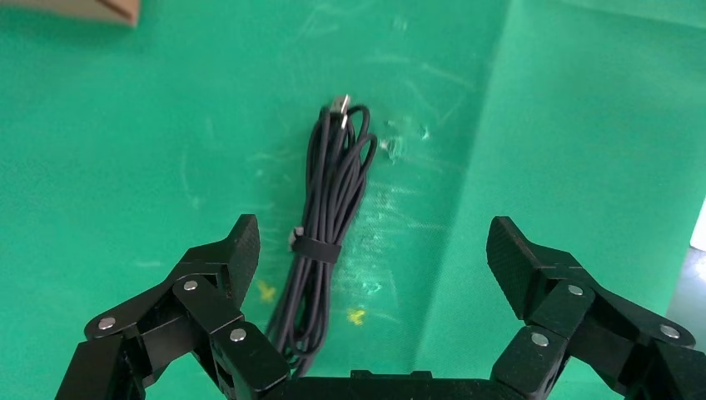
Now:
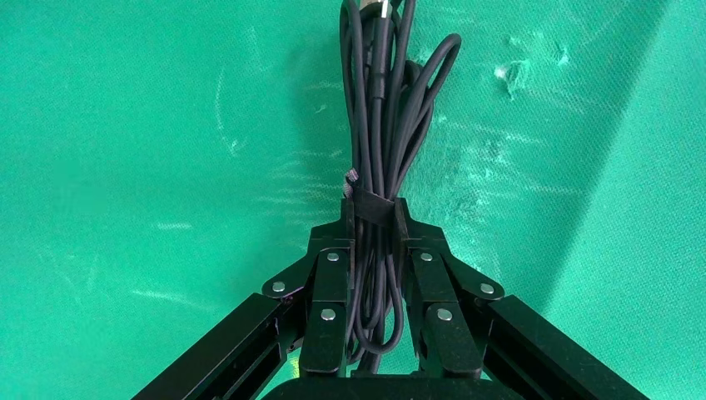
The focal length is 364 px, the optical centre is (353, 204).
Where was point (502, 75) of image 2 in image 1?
[384, 147]
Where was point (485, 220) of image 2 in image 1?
[381, 250]
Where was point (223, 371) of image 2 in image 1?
on the gripper
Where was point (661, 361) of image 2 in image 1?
hidden
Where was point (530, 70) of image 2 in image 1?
[403, 143]
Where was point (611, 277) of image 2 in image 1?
[473, 287]
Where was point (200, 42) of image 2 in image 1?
[168, 126]
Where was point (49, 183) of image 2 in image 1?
[46, 233]
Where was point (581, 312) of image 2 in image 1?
[456, 314]
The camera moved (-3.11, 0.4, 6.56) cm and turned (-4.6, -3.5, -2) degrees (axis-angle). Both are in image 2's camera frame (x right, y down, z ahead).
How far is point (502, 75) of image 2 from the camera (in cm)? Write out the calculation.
Match in image 1: (384, 147)
Lens distortion: small
Without the rotation = (384, 147) rotated by (4.6, 3.5, 2) degrees = (410, 118)
Shift in x = 410 - 502 = -92 px
Pixels from centre = 410 - 353 = 57 px
Depth = (focal length * move right - pixels from centre * move ahead) / shift = (364 * (-3.11) - 57 * 6.56) / (-92) = (-1132.04 - 373.92) / (-92) = -1505.96 / (-92) = 16.4 cm
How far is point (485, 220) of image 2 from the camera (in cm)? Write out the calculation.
Match in image 1: (381, 250)
Lens distortion: small
Without the rotation = (381, 250) rotated by (4.6, 3.5, 2) degrees = (402, 222)
Shift in x = 402 - 485 = -83 px
Pixels from centre = 402 - 353 = 49 px
Depth = (focal length * move right - pixels from centre * move ahead) / shift = (364 * (-3.11) - 49 * 6.56) / (-83) = (-1132.04 - 321.44) / (-83) = -1453.48 / (-83) = 17.5 cm
